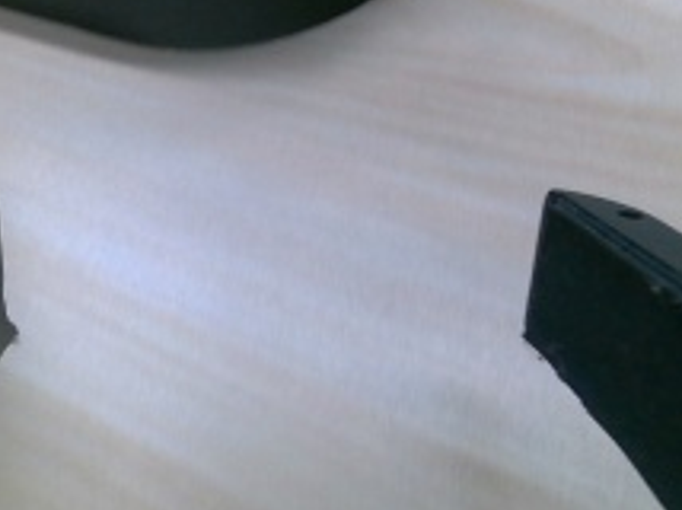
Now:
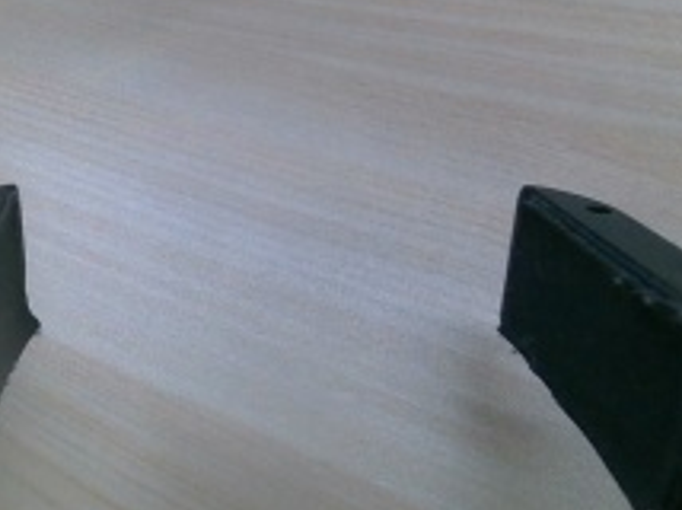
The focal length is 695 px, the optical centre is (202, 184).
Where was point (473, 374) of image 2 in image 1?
[535, 505]
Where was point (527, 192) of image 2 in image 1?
on the gripper
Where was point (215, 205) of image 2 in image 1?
[285, 315]
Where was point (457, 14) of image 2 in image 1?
[520, 140]
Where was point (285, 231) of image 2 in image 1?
[353, 346]
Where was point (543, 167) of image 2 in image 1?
hidden
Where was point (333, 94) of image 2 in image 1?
[400, 211]
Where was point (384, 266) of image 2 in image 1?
[449, 389]
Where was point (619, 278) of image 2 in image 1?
on the gripper
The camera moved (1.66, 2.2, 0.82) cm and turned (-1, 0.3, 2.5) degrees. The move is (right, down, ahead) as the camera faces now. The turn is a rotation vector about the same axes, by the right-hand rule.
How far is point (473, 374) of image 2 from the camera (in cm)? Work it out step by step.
Same point in image 1: (535, 505)
Lens distortion: small
Without the rotation = (535, 505) rotated by (1, -0.3, -2.5) degrees = (541, 475)
Disparity in y = 475 - 374 = 101 px
Pixels from centre = 475 - 184 = 291 px
Depth = (focal length * move down - pixels from centre * move ahead) / disparity = (695 * 2.2 - 291 * 0.82) / 101 = (1529 - 238.62) / 101 = 1290.38 / 101 = 12.8 cm
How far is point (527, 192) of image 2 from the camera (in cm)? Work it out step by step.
Same point in image 1: it moves with the camera, so can't triangulate
Depth: about 9.2 cm
